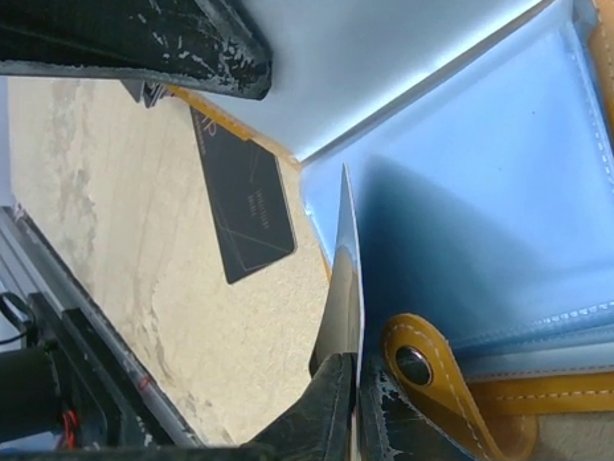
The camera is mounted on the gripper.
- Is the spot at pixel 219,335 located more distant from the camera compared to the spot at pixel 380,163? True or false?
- true
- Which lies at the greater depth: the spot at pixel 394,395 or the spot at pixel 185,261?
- the spot at pixel 185,261
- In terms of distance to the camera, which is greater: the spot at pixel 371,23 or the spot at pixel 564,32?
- the spot at pixel 371,23
